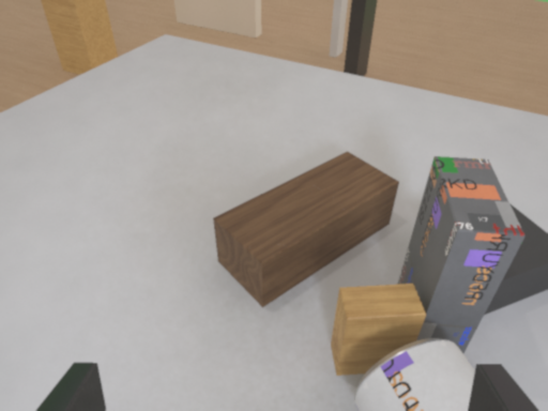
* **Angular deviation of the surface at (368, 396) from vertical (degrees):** 20
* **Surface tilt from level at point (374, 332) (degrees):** 90
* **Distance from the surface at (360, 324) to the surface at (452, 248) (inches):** 3
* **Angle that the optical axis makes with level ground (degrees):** 40
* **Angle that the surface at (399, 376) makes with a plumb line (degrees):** 59
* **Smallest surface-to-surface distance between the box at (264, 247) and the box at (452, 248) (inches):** 2
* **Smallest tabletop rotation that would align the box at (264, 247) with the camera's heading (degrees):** 51
